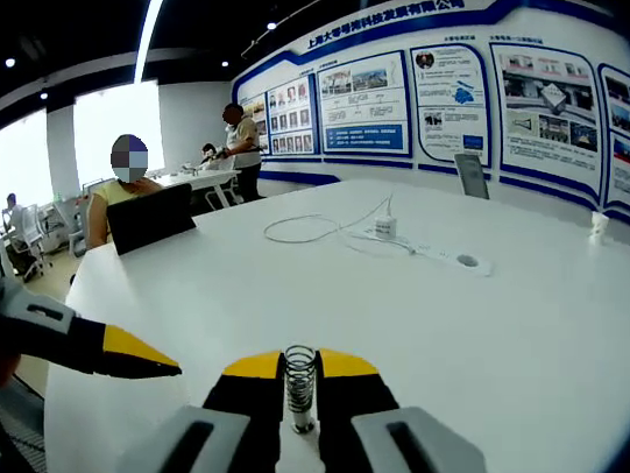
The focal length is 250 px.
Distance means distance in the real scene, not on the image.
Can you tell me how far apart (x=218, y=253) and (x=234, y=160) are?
2271mm

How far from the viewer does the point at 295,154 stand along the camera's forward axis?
10.976 ft

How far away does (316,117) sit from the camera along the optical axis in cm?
280.1

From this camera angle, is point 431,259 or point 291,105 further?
point 291,105

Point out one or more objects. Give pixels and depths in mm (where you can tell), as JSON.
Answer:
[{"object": "spring", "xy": [298, 382]}, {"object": "power strip", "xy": [438, 254], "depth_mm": 385}]

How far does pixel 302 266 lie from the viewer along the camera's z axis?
1.238ft

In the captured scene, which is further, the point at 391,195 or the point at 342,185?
the point at 342,185

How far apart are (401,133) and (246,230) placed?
204.9cm

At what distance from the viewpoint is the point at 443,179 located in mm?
1921

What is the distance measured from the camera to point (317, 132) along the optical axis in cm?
288.2

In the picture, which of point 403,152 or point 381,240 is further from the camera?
point 403,152

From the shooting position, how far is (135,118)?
3.029 metres

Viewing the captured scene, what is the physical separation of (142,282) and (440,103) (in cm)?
226.1

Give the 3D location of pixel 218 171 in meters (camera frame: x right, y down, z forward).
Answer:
(-0.966, -0.653, 2.269)

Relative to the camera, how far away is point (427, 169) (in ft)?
6.570

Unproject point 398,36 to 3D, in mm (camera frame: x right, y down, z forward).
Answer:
(823, -1869, 1632)

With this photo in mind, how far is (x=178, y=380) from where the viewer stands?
16.9cm

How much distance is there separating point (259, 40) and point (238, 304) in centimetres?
407.5
